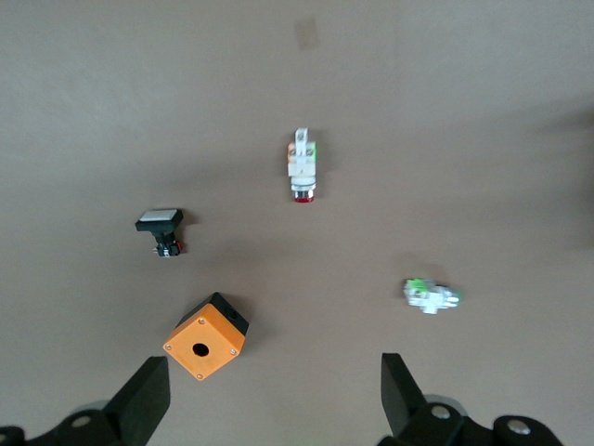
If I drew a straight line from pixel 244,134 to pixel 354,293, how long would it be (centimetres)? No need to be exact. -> 25 centimetres
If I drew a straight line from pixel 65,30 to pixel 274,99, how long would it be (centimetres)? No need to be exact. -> 25 centimetres
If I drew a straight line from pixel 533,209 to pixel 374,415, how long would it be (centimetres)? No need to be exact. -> 37 centimetres
